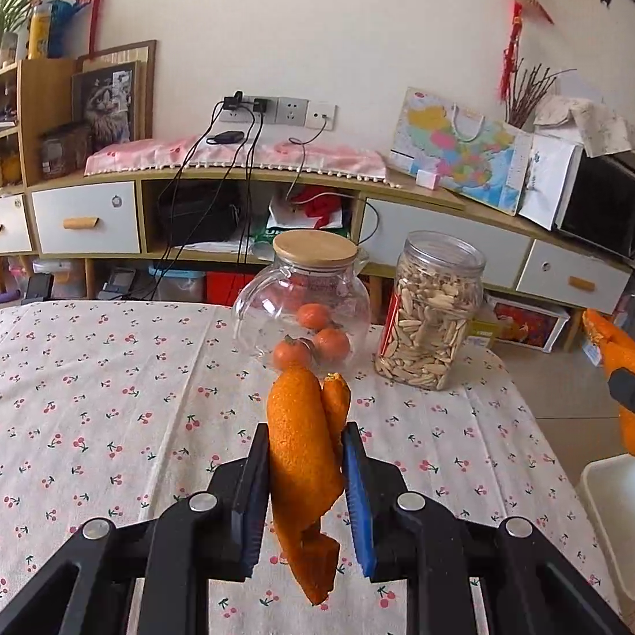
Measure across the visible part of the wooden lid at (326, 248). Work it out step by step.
True size ≈ 8.3 cm
Opposite edges: (273, 248), (357, 248)
Apparent size = 357 − 273 = 84 px
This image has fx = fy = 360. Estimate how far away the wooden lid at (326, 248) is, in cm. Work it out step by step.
Depth = focal length × true size ÷ apparent size = 360 × 8.3 ÷ 84 = 35.6 cm
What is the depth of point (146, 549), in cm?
6.6
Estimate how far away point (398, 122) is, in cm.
85.9
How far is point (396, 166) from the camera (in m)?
0.903
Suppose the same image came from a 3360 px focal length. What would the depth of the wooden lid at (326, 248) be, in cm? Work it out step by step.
Depth = focal length × true size ÷ apparent size = 3360 × 8.3 ÷ 84 = 332.0 cm
